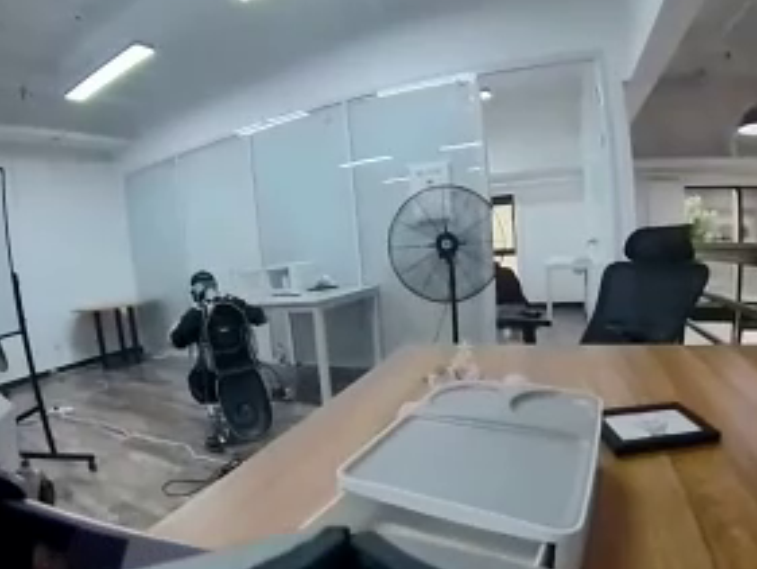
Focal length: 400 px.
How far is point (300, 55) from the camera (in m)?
3.204
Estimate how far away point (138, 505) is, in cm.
175.2
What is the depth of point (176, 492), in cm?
187.2
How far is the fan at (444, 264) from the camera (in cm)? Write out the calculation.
True size ≈ 72.6 cm
Edge pixels: (391, 264), (491, 264)
Size in pixels = 491 − 391 = 100 px
Distance = focal length × true size ÷ size in pixels = 400 × 72.6 ÷ 100 = 290.4 cm
